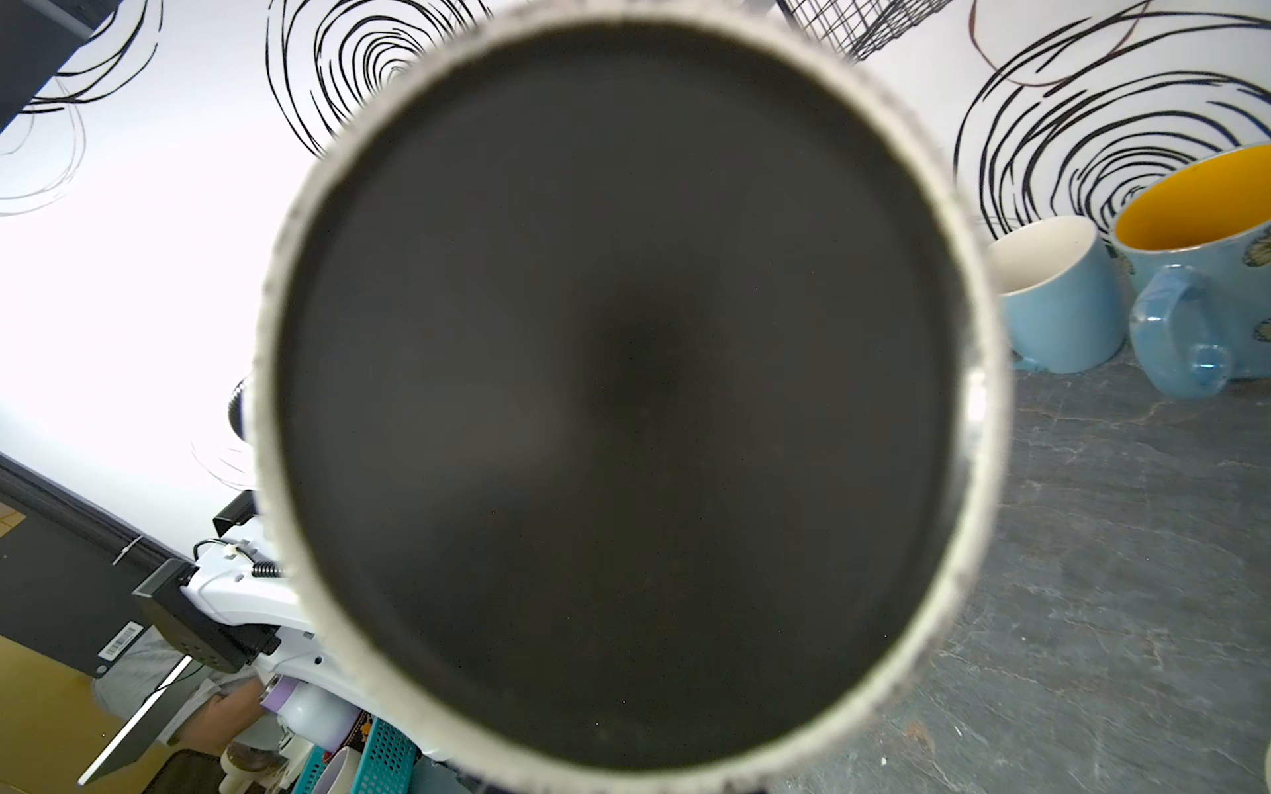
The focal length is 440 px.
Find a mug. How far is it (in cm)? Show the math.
Location: (1066, 321)
Endpoints: (1042, 220), (1079, 371)
Apparent size = sqrt((1079 - 1042)^2 + (371 - 220)^2) = 155 px
True size: about 12.1 cm
Depth = focal length * true size / apparent size = 440 * 12.1 / 155 = 34.3 cm
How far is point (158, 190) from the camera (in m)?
0.58
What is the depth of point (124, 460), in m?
0.61
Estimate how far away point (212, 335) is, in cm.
61.6
